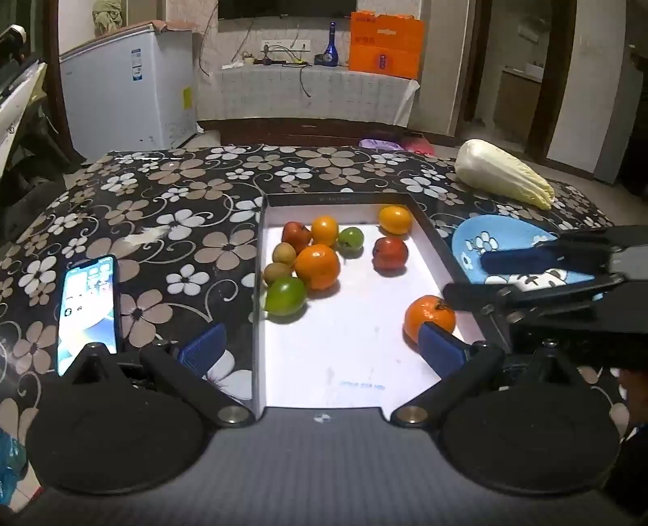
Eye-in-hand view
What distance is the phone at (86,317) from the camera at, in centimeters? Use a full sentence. From the viewpoint of this photo, the phone at (86,317) is 21.6cm away.
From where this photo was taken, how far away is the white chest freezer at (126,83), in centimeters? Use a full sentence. The white chest freezer at (126,83) lies at roughly 127.8cm from the camera.
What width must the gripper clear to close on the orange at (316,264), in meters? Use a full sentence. Side to side, the width of the orange at (316,264) is about 0.040m.
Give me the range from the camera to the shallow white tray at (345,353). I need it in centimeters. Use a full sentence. The shallow white tray at (345,353) appears at a camera distance of 22.7cm.
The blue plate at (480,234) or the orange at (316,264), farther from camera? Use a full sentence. Between the blue plate at (480,234) and the orange at (316,264), the greater distance from the camera belongs to the blue plate.
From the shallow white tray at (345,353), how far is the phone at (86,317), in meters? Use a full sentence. The Euclidean distance from the shallow white tray at (345,353) to the phone at (86,317) measures 0.241m.
